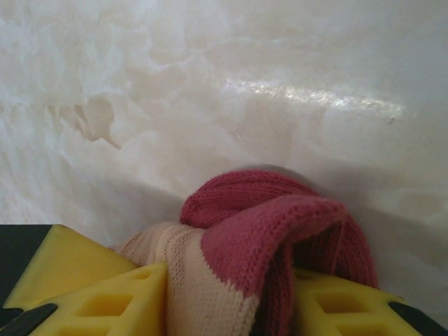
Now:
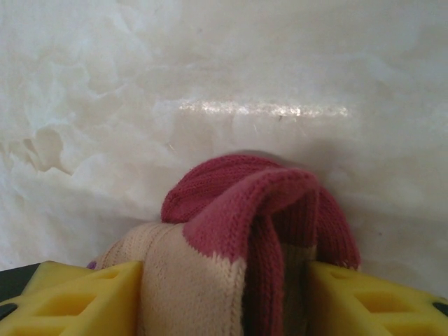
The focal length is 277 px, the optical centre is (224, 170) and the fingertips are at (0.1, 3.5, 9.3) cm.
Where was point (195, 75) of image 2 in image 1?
[283, 54]
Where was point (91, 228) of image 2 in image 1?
[134, 207]
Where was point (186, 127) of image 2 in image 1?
[260, 116]
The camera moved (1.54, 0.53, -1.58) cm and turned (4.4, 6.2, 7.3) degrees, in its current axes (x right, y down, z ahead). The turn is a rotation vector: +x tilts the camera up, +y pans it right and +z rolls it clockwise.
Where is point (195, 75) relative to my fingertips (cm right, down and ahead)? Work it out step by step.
Same point in image 1: (283, 54)
Lens distortion: small
Without the rotation = (283, 54) rotated by (-4.4, -6.2, -7.3) degrees = (238, 75)
Disparity in x = 238 - 195 = 43 px
Pixels from centre = 238 - 224 = 14 px
Depth = (focal length * move right - pixels from centre * move ahead) / disparity = (277 * 1.54 - 14 * (-1.58)) / 43 = (426.58 - (-22.12)) / 43 = 448.7 / 43 = 10.4 cm
Right of the camera = (x - centre x) * depth / focal length = (195 - 224) * 10.4 / 277 = -1.1 cm
Down from the camera = (y - centre y) * depth / focal length = (75 - 170) * 10.4 / 277 = -3.6 cm
From the fingertips = (right, down, depth) - fingertips = (-1.1, -3.6, 10.4) - (0.1, 3.5, 9.3) = (-1.2, -7.1, 1.1) cm
Between the fingers? no
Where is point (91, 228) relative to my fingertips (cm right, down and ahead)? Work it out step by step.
Same point in image 1: (134, 207)
Lens distortion: small
Without the rotation = (134, 207) rotated by (-4.4, -6.2, -7.3) degrees = (105, 245)
Disparity in y = 245 - 228 = 17 px
Pixels from centre = 245 - 170 = 75 px
Depth = (focal length * move down - pixels from centre * move ahead) / disparity = (277 * 0.53 - 75 * (-1.58)) / 17 = (146.81 - (-118.5)) / 17 = 265.31 / 17 = 15.6 cm
Right of the camera = (x - centre x) * depth / focal length = (91 - 224) * 15.6 / 277 = -7.5 cm
Down from the camera = (y - centre y) * depth / focal length = (228 - 170) * 15.6 / 277 = 3.3 cm
From the fingertips = (right, down, depth) - fingertips = (-7.5, 3.3, 15.6) - (0.1, 3.5, 9.3) = (-7.6, -0.2, 6.3) cm
Between the fingers? no
